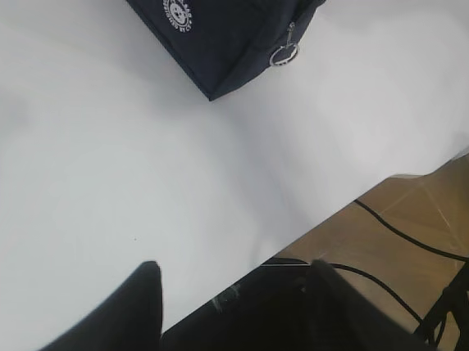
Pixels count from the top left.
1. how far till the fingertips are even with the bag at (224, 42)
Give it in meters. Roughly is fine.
approximately 0.26 meters
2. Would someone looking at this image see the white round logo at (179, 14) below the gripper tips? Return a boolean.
false
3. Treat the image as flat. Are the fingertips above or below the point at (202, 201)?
below
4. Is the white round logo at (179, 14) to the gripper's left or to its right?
left
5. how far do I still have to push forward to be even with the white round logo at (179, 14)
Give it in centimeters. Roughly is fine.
approximately 28 centimeters
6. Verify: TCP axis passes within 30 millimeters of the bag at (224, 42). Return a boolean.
false
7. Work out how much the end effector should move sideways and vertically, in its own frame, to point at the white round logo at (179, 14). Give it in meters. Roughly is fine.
left: 0.05 meters, up: 0.08 meters
